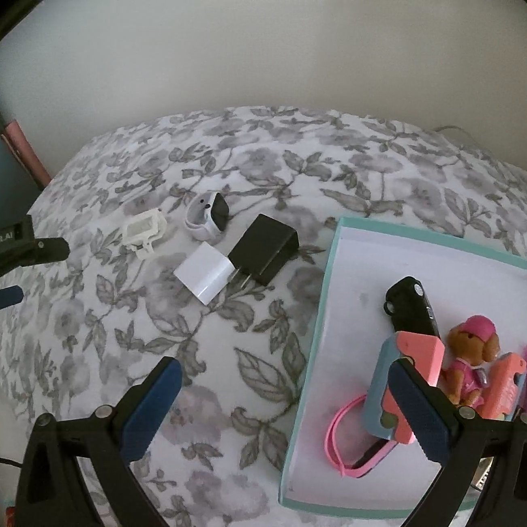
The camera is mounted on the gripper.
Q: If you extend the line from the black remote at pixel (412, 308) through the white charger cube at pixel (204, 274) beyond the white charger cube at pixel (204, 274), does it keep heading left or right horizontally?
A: left
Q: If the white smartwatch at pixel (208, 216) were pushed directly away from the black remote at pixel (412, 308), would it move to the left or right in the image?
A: left
